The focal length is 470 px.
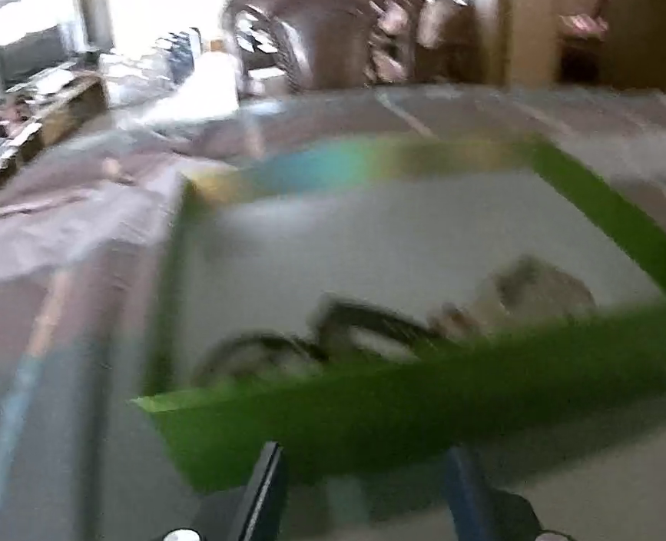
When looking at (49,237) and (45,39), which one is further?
(45,39)

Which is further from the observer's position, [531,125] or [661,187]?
[531,125]

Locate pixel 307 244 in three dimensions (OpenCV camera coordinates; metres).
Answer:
(-0.018, -0.019, 0.341)

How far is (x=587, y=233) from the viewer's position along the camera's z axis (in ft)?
0.964

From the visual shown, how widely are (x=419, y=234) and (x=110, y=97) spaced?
489.7cm

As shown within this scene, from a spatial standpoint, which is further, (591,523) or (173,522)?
(173,522)

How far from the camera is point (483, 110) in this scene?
0.647 m

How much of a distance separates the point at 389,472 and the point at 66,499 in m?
0.166

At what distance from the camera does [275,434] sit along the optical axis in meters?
0.174

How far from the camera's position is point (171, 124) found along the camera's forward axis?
677 millimetres

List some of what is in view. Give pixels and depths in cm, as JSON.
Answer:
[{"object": "green open box", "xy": [411, 400], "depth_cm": 17.6}]

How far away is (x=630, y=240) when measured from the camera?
26.0cm

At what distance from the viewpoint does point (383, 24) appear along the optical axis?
3.142ft

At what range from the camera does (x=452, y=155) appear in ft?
1.143

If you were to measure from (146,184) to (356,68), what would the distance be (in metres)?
0.666

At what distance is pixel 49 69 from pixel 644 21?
16.594 ft

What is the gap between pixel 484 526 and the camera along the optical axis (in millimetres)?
77

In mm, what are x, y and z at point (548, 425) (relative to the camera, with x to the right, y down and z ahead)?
(110, 77, 213)
